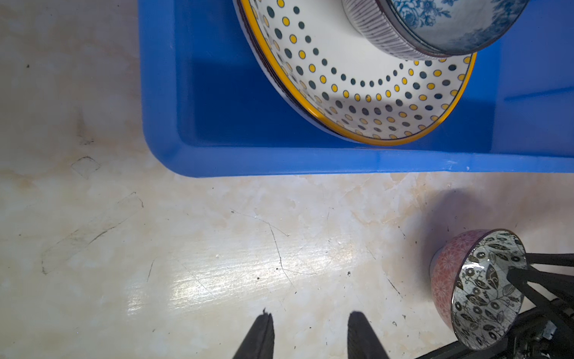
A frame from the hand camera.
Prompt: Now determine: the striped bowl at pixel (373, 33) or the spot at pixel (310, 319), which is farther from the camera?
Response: the spot at pixel (310, 319)

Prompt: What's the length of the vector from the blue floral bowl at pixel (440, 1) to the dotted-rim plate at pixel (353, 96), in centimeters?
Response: approx. 8.1cm

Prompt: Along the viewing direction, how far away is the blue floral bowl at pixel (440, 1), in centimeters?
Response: approx. 16.9cm

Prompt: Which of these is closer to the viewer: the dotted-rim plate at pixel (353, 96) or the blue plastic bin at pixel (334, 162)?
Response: the blue plastic bin

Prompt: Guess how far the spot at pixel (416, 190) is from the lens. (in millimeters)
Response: approx. 272mm

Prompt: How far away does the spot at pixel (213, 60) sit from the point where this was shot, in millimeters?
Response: approx. 192mm

